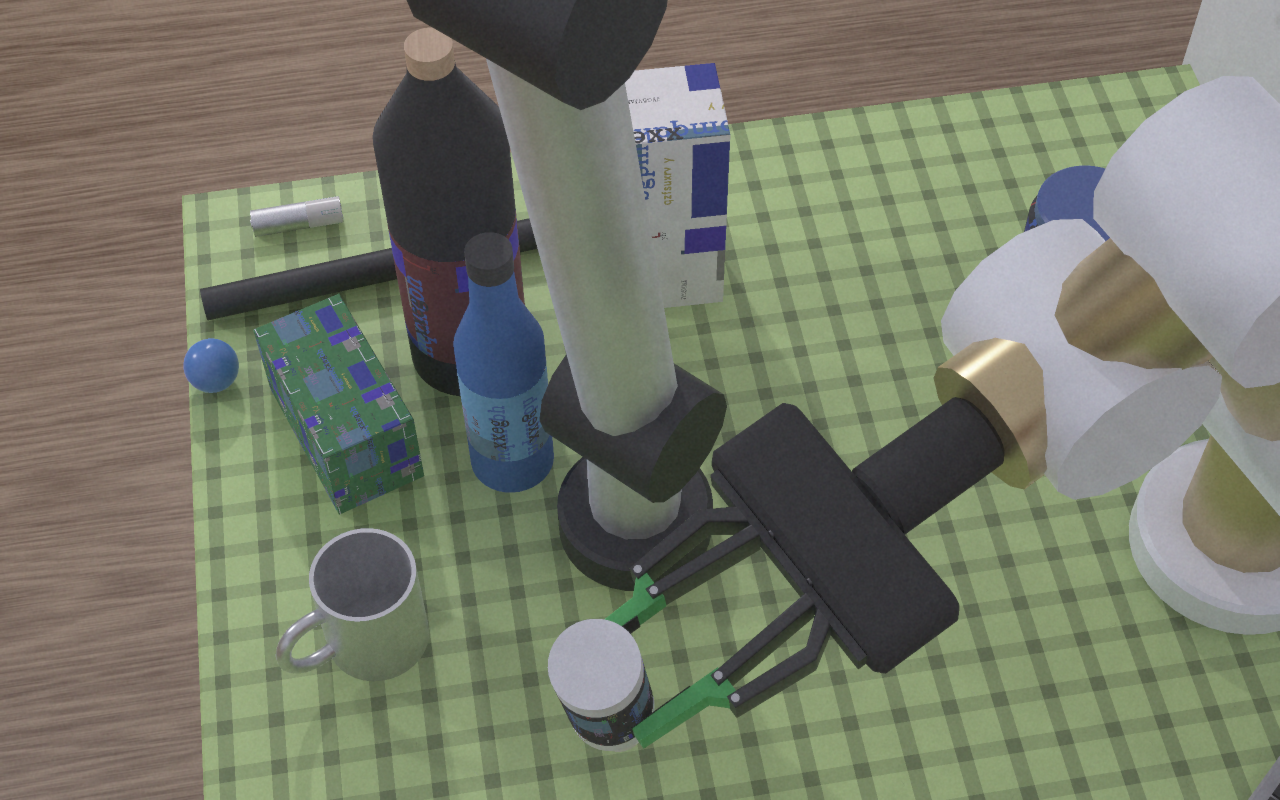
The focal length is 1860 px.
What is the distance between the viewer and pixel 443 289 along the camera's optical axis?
4.172 ft

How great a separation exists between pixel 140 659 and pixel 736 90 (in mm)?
1127

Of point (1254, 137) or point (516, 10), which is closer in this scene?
point (516, 10)

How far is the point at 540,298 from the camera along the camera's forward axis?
4.681ft

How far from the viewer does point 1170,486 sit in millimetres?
1282

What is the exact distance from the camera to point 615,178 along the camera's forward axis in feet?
3.05

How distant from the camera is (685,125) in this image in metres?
1.28

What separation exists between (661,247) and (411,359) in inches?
8.12

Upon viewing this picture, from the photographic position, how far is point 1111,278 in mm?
971

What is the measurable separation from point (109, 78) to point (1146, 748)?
75.21 inches

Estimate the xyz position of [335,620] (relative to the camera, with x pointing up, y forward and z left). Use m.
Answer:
(-0.139, 1.179, 0.193)

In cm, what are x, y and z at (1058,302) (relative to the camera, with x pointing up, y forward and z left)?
(5.3, 101.0, -22.7)

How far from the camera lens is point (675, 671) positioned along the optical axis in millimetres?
1242

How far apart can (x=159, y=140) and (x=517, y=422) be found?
1.47 metres

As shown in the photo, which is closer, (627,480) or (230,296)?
(627,480)

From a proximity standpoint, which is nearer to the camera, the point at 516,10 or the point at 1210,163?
the point at 516,10

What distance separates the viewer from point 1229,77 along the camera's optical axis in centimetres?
93.6
